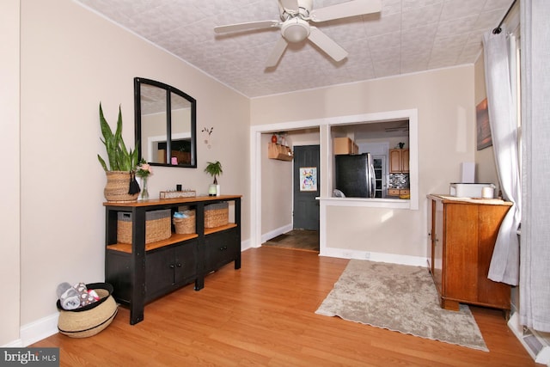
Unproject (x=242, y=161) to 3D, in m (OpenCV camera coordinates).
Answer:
(-0.54, -0.37, 4.19)

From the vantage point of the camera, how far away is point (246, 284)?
2.80 m

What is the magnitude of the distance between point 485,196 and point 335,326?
173 cm

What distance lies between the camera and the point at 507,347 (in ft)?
5.59

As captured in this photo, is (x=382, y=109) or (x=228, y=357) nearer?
(x=228, y=357)

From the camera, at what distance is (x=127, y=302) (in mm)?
2043

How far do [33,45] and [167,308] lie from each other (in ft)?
7.45

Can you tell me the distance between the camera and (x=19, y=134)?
1622 mm

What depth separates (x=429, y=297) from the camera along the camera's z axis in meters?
2.42

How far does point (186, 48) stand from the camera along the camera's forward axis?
2.76 meters

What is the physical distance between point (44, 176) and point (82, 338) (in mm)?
1193

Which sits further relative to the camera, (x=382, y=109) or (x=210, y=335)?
(x=382, y=109)

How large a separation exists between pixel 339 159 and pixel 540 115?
2.96 metres

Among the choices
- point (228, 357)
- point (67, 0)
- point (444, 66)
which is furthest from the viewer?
point (444, 66)

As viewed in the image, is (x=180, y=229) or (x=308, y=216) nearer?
(x=180, y=229)

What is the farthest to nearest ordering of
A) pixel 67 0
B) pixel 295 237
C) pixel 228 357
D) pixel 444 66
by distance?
pixel 295 237 > pixel 444 66 > pixel 67 0 > pixel 228 357

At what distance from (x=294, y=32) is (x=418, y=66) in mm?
2162

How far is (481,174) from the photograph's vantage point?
9.23ft

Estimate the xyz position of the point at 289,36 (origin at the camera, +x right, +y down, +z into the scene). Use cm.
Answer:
(11, -112, 192)

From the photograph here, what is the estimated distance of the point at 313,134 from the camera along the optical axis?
5.73 metres

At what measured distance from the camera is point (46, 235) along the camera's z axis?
1.85 meters

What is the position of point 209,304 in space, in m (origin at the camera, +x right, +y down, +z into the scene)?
(-0.61, 1.12, 2.32)

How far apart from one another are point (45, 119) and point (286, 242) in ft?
12.4
